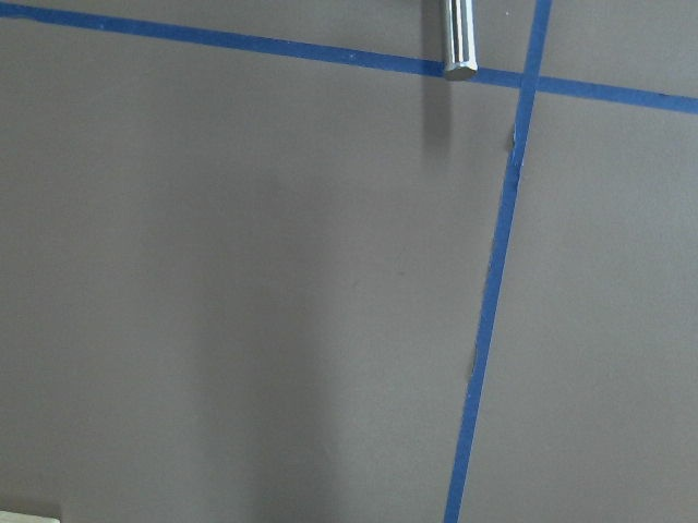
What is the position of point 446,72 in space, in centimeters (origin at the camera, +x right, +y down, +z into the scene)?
(5.4, -10.5, 28.2)

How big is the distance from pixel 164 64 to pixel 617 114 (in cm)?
30.6

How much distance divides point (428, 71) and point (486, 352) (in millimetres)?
196

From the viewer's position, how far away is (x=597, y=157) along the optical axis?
33.8 centimetres

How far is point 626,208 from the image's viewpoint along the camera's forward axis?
34.0cm

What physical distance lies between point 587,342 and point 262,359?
22.6 cm

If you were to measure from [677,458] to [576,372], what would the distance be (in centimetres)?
9.5

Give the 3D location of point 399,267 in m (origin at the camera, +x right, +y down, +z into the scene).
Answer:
(0.034, 0.005, 0.348)

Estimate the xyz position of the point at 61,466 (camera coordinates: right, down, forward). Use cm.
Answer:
(-21.1, 15.1, 36.7)

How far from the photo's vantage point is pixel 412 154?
342 mm

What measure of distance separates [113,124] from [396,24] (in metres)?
0.204

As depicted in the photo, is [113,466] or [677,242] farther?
[113,466]

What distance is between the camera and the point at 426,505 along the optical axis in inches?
14.18

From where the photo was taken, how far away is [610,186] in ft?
1.112

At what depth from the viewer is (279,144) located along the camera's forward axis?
0.344 m

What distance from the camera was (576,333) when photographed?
34.8cm

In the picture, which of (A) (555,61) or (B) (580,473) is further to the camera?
(B) (580,473)

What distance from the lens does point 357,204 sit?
13.60 inches

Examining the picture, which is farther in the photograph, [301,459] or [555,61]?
[301,459]

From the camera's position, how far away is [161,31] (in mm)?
340

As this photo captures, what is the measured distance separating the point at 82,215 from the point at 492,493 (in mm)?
349
